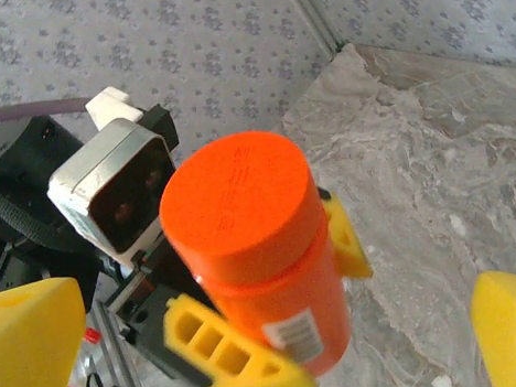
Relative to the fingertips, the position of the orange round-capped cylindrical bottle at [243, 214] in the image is higher.
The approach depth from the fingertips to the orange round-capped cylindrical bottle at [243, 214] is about 3.6cm.
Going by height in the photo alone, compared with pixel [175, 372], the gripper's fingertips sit higher.
